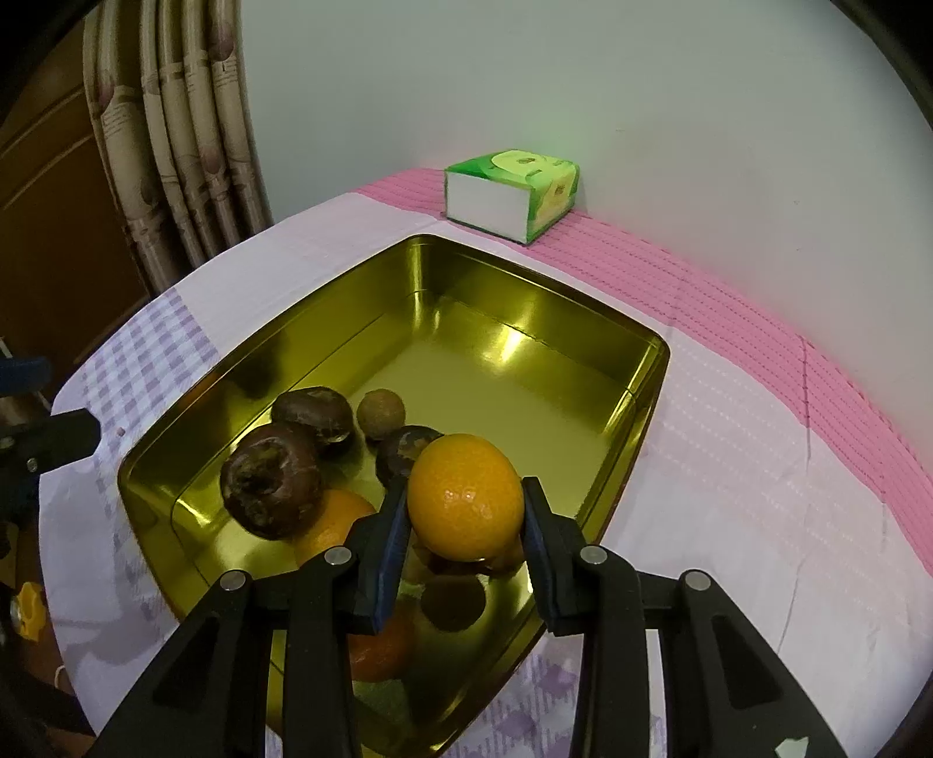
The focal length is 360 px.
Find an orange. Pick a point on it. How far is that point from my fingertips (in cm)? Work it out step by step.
Where the fingertips would meet: at (466, 494), depth ~ 12.9 cm
Orange: at (465, 488), depth ~ 9.7 cm
Forward = object depth - fingertip depth = 9.7 - 12.9 = -3.2 cm
Right of the fingertips ~ -0.1 cm
Down from the fingertips ~ -1.1 cm
Distance = sqrt(forward**2 + right**2 + down**2) = sqrt((-3.2)**2 + (-0.1)**2 + (-1.1)**2) = 3.4 cm
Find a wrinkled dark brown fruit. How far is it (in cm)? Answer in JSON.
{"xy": [270, 480], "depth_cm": 10.7}
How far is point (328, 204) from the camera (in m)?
0.374
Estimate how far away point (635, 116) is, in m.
0.254
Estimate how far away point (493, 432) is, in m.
0.186
